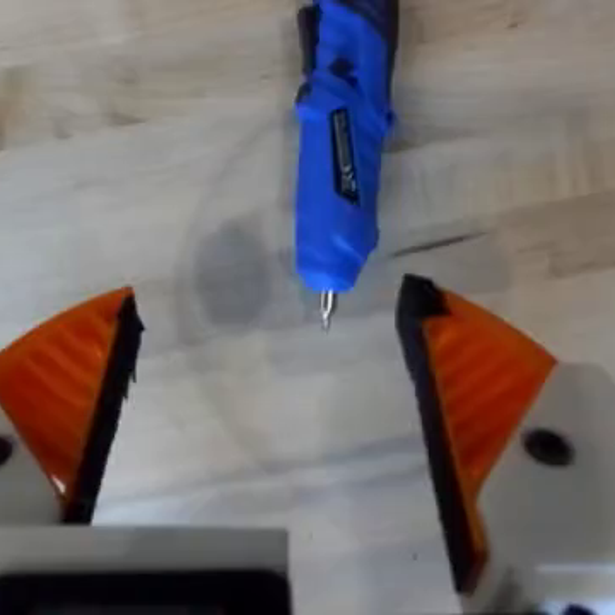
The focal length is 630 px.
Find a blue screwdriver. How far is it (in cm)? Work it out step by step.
Pixel: (349, 28)
Edges: (300, 163), (380, 165)
Span in the image = √((380 - 300)² + (165 - 163)²) = 80 px
Physical span ≈ 4.7 cm
Distance = focal length · physical span / span in the image = 630 · 4.7 / 80 = 37.0 cm
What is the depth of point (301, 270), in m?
0.372
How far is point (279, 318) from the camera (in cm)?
40.9
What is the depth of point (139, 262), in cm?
40.8
